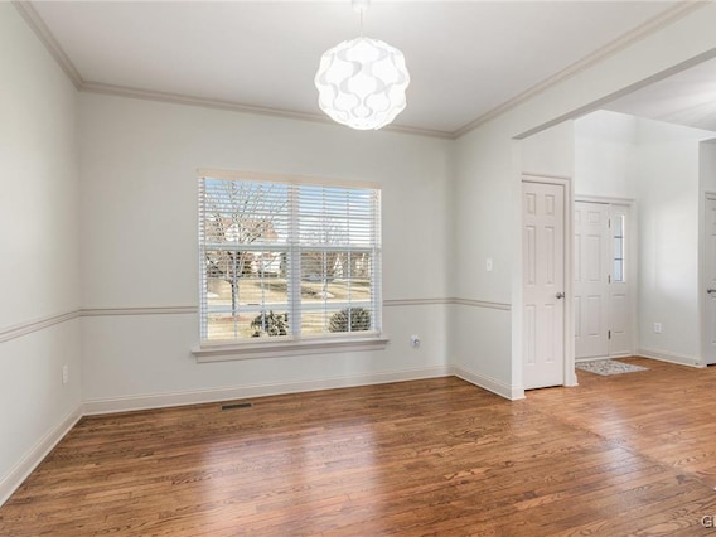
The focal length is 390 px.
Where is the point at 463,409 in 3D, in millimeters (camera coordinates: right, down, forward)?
(884, 1187, 3322)

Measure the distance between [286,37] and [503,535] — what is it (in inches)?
117

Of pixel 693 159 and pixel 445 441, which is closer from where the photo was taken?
pixel 445 441

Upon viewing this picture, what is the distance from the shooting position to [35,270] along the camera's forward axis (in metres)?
2.28

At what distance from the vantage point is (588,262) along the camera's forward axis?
5.06 metres

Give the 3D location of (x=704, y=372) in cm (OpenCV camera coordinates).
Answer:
(386, 116, 450)

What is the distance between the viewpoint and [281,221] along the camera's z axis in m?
3.64

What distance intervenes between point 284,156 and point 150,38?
1.41m

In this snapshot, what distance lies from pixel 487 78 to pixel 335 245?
1.91 meters

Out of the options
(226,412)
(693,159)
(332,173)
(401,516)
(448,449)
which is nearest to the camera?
(401,516)

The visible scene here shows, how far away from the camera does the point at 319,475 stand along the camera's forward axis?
2221 mm

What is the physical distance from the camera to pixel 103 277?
3.08 metres

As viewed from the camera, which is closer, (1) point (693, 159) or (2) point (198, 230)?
(2) point (198, 230)

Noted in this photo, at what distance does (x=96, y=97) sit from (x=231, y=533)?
3.27 m

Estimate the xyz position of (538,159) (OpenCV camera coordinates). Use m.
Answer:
(1.77, -1.07, 3.90)

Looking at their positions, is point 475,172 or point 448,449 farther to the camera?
point 475,172

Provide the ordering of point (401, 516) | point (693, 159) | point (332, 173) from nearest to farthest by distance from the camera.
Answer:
point (401, 516) → point (332, 173) → point (693, 159)

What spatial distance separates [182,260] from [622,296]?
5388 mm

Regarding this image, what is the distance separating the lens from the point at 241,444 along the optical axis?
8.53 ft

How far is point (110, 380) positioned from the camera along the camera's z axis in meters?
3.13

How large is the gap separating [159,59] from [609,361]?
18.9ft

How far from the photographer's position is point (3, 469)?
194 centimetres

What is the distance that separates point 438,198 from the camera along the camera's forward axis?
4261mm
